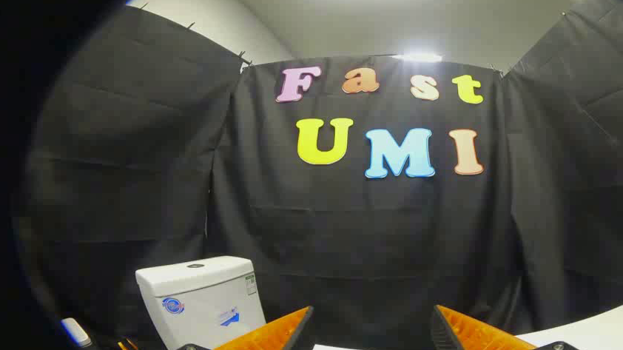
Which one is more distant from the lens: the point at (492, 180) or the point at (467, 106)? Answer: point at (467, 106)
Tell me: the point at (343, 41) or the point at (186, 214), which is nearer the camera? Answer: point at (186, 214)
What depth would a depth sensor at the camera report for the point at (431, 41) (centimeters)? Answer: 212.3
